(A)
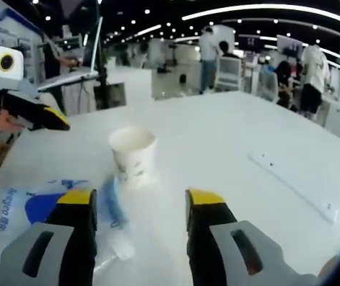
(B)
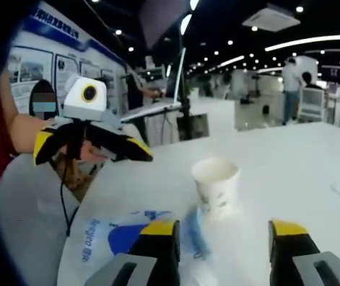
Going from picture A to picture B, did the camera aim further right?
No
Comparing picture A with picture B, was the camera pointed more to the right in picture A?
Yes
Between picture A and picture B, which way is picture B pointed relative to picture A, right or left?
Left
